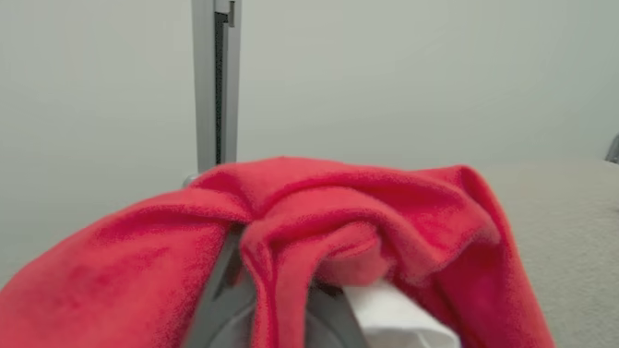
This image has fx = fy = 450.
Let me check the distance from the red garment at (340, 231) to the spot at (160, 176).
approximately 664 millimeters
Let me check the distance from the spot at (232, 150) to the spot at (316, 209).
approximately 663 millimeters
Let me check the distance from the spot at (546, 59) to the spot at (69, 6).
approximately 853 millimeters
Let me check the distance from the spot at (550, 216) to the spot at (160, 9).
approximately 526 millimeters
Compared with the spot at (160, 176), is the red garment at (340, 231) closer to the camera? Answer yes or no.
yes
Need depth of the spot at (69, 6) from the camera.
approximately 550 millimeters
